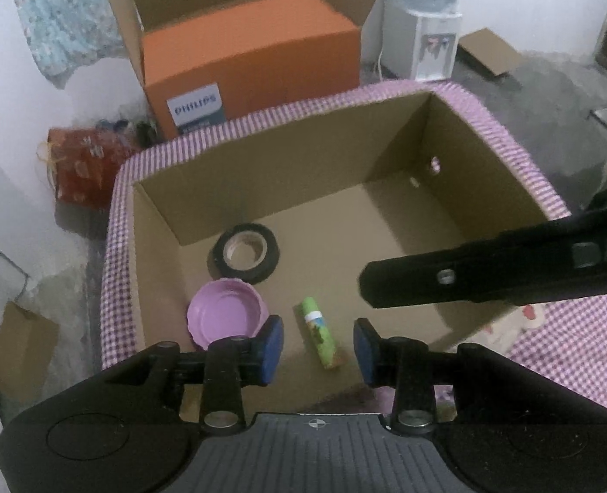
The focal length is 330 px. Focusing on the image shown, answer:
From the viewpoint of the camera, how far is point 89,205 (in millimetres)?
806

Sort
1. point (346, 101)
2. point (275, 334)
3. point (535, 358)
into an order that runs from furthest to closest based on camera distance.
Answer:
point (346, 101), point (535, 358), point (275, 334)

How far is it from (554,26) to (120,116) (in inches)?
101.74

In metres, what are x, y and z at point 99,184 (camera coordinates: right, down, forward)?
(-0.578, -0.176, 0.788)

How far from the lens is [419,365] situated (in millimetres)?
84

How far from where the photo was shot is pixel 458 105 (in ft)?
1.405

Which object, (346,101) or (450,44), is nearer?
(346,101)

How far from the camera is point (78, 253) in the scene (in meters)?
0.921

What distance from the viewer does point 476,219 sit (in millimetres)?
287

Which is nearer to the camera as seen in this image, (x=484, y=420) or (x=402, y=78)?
(x=484, y=420)

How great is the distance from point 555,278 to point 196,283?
0.301 m

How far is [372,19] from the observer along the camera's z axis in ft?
3.808

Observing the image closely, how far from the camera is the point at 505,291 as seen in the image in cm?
8.6

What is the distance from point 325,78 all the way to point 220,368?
0.619 m

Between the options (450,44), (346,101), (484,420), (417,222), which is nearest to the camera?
(484,420)

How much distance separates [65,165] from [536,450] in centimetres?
101.5

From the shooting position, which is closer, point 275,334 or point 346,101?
point 275,334

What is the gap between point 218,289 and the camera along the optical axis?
29.0 cm

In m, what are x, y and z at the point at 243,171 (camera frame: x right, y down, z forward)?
(-0.055, -0.069, 0.291)

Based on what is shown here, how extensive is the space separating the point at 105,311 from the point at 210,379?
0.305 metres

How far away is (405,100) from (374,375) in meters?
0.269

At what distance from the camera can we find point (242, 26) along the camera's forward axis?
1.705 ft

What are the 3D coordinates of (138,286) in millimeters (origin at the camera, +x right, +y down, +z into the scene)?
(-111, 26, 200)
